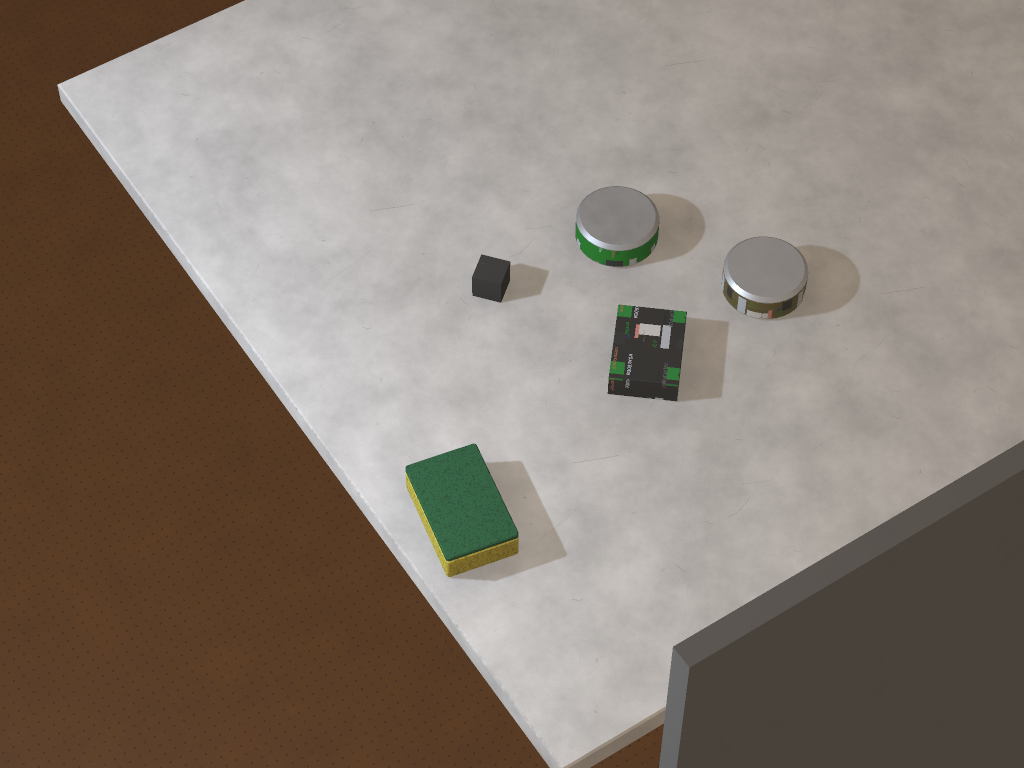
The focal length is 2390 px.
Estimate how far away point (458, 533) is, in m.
2.21
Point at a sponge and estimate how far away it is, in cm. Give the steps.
Location: (462, 510)
Edge pixels: (437, 455), (486, 563)
Apparent size = √((486 − 437)² + (563 − 455)²) = 119 px
Actual size ≈ 11.7 cm
Distance from the camera = focal length × actual size / apparent size = 2390 × 11.7 / 119 = 235.0 cm
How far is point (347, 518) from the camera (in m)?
3.22
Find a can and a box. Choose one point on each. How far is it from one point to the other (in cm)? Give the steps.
Can: at (617, 226), depth ≈ 242.1 cm
Box: at (647, 352), depth ≈ 233.6 cm
Gap across the image ≈ 13.1 cm
Depth gap = 242.1 − 233.6 = 8.5 cm
Total distance = √(gap across the image² + depth gap²) = √(13.1² + 8.5²) = 15.6 cm
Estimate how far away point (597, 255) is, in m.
2.42
